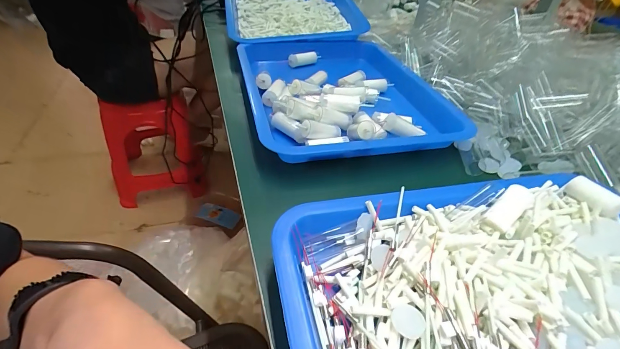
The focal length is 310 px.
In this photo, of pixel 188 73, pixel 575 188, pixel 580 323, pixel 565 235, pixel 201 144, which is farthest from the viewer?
pixel 201 144

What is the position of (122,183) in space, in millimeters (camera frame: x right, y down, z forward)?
(-703, 35, 1176)

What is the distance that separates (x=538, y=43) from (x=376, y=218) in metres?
0.41

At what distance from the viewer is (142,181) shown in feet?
3.84

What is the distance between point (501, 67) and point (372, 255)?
406 mm

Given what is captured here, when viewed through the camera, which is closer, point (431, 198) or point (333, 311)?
point (333, 311)

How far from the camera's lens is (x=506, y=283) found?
0.717 feet

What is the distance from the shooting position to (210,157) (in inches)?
56.08

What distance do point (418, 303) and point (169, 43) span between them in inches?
45.98

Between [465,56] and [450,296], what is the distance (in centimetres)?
43.0

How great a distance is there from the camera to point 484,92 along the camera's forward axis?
458 millimetres

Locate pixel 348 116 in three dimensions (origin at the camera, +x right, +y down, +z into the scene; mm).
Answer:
(47, -72, 388)

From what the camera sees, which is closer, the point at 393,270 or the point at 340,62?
the point at 393,270

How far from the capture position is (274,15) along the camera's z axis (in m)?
0.64

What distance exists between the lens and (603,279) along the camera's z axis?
21.8 cm

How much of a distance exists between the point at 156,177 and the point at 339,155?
1.02 m

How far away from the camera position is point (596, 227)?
24.7 centimetres

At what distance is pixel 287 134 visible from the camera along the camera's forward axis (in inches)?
14.75

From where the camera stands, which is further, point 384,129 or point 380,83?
point 380,83

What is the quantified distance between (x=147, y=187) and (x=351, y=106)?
3.458 feet

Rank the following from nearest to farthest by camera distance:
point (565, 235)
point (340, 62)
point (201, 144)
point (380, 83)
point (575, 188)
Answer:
1. point (565, 235)
2. point (575, 188)
3. point (380, 83)
4. point (340, 62)
5. point (201, 144)

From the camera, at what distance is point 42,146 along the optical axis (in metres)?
1.56

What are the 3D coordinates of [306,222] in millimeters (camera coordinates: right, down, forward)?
(-2, 38, 248)
